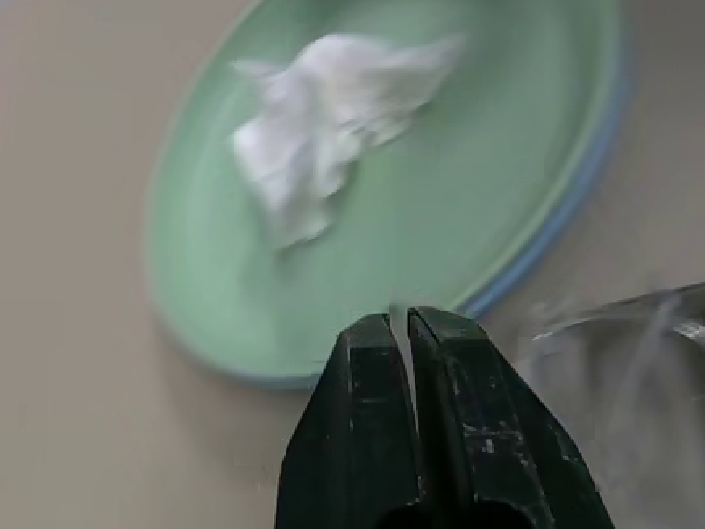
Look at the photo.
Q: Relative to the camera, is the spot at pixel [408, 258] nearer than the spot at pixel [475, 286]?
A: no
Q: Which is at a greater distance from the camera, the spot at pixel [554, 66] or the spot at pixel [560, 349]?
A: spot at pixel [554, 66]
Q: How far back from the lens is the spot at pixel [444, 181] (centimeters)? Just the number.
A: 21.1
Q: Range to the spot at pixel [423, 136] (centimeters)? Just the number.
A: 22.9
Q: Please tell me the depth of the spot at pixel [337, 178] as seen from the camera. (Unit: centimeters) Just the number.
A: 24.1
